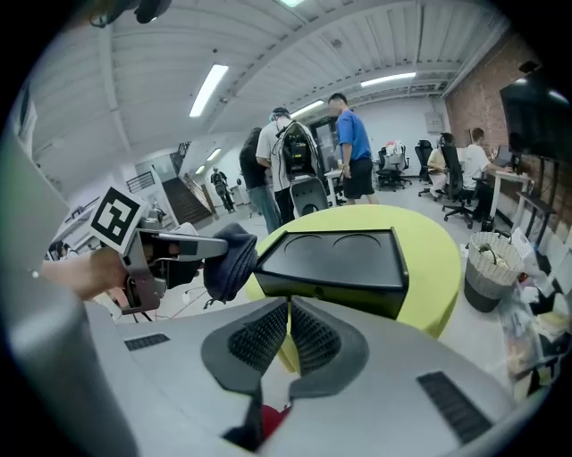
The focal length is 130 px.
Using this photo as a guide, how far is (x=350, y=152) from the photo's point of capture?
119.6 cm

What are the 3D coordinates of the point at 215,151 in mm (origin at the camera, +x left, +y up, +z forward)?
(2719, 2933, 4150)

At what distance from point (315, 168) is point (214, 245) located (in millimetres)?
1167

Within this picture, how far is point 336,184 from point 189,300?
297.9cm

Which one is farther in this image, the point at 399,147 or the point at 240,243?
the point at 399,147

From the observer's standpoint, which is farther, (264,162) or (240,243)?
(264,162)

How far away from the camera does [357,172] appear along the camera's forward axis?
1.311m

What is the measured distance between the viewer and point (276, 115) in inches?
41.60

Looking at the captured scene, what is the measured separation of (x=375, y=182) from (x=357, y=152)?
290.1 cm

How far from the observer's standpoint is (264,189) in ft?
4.941

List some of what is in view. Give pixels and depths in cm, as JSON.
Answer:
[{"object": "people", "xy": [273, 143], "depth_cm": 105.3}]

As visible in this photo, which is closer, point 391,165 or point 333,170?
point 333,170

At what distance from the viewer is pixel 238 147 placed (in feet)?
12.920

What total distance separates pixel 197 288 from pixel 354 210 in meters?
2.061

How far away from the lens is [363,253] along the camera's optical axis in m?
0.204

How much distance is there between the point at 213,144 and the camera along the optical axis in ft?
13.239

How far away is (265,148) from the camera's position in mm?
1089

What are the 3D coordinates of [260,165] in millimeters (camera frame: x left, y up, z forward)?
(329, 727, 1384)
